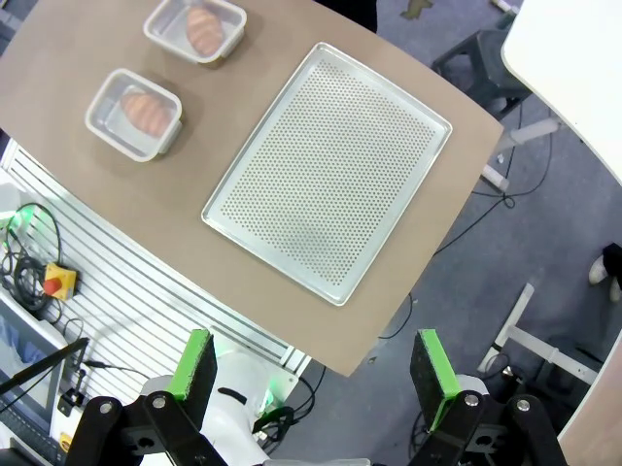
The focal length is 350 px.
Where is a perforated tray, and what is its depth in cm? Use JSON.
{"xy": [321, 183], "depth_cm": 62.5}
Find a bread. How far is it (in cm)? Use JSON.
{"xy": [204, 31], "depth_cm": 56.8}
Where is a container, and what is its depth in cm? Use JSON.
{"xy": [165, 26], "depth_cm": 58.8}
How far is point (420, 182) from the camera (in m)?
0.624
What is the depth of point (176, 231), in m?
0.624
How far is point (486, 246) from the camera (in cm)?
154.3
